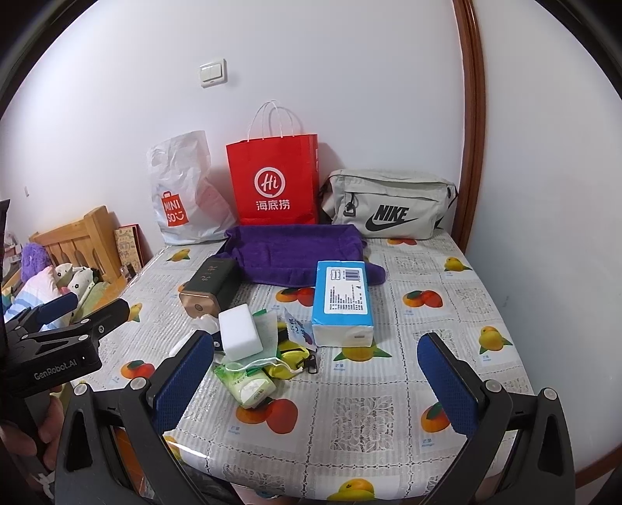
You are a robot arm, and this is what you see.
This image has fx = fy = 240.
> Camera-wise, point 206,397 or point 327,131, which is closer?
Point 206,397, it seems.
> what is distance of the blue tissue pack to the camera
Approximately 35.7 cm.
